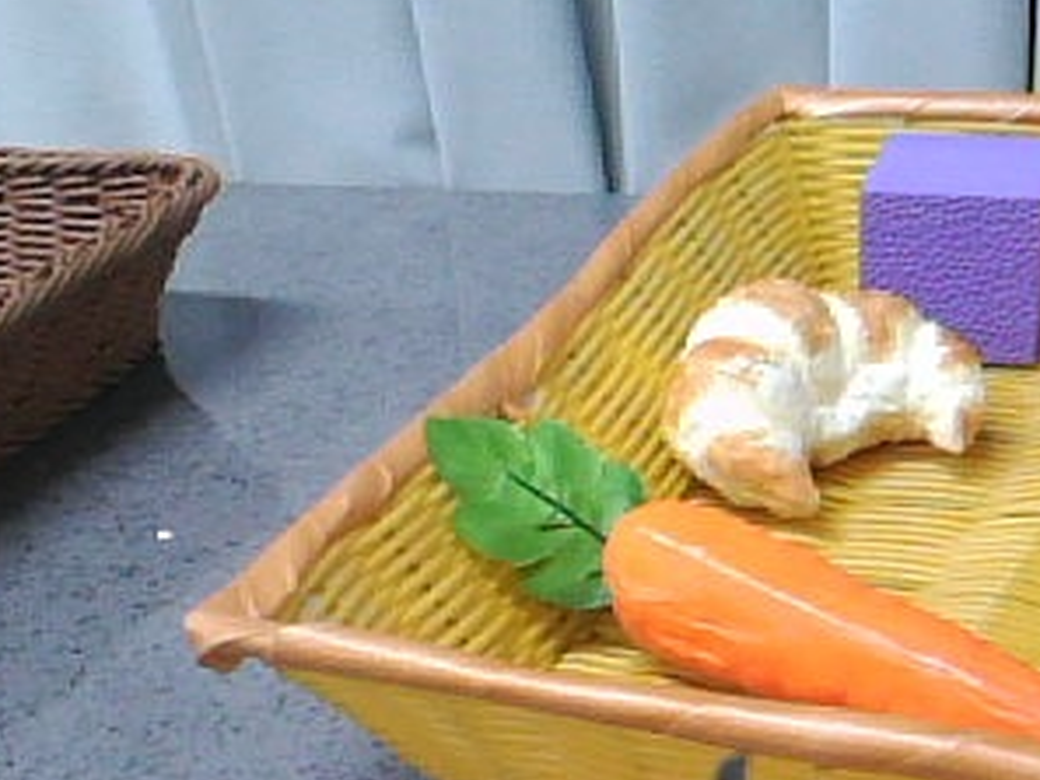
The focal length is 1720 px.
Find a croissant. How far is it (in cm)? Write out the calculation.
Position in the image: (800, 376)
Edges: (671, 385), (977, 420)
Size in the image = sqrt((977 - 671)^2 + (420 - 385)^2) = 308 px
Actual size ≈ 9.4 cm
Distance = focal length * actual size / size in the image = 1720 * 9.4 / 308 = 52.5 cm
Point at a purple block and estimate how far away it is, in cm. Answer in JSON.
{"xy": [954, 218], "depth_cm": 55.5}
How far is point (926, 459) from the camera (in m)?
0.537
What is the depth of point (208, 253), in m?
0.778
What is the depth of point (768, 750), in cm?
32.4
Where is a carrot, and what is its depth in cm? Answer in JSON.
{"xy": [716, 592], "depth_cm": 40.9}
